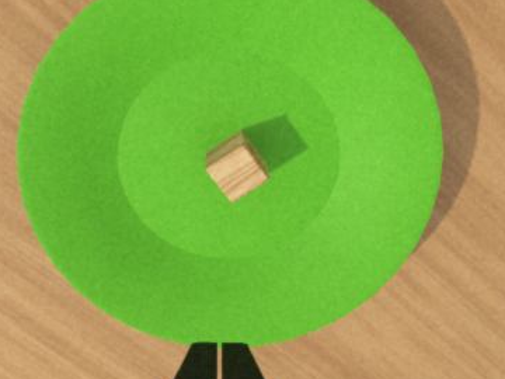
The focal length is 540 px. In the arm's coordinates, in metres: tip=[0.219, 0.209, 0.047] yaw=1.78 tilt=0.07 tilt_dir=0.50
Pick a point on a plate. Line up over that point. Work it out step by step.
Plate: pixel (190, 94)
Spot straight below the gripper: (216, 169)
Offset right in the image ≈ -0.012 m
Offset up in the image ≈ 0.027 m
Image right, in the arm's axes = (cos(yaw), sin(yaw)) = (cos(1.78), sin(1.78)) = (-0.208, 0.978)
Image up, in the arm's axes = (-sin(yaw), cos(yaw)) = (-0.978, -0.208)
Move = offset right · image right + offset up · image up = -0.012 · (-0.208, 0.978) + 0.027 · (-0.978, -0.208) = (-0.024, -0.017) m
New position = tip + move = (0.219, 0.209) + (-0.024, -0.017) = (0.195, 0.192) m
Length of the move = √((-0.024)² + (-0.017)²) = 0.029 m
Already lined up (within 0.02 m)? 0.029 ≥ 0.02, so no
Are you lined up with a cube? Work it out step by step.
Cube: pixel (236, 166)
Spot straight below the gripper: (216, 169)
Offset right in the image ≈ 0.008 m
Offset up in the image ≈ 0.001 m
Image right, in the arm's axes = (cos(yaw), sin(yaw)) = (cos(1.78), sin(1.78)) = (-0.208, 0.978)
Image up, in the arm's axes = (-sin(yaw), cos(yaw)) = (-0.978, -0.208)
Move = offset right · image right + offset up · image up = 0.008 · (-0.208, 0.978) + 0.001 · (-0.978, -0.208) = (-0.003, 0.008) m
New position = tip + move = (0.219, 0.209) + (-0.003, 0.008) = (0.216, 0.217) m
Length of the move = √((-0.003)² + 0.008²) = 0.009 m
Lined up (within 0.02 m)? 0.009 < 0.02, so yes
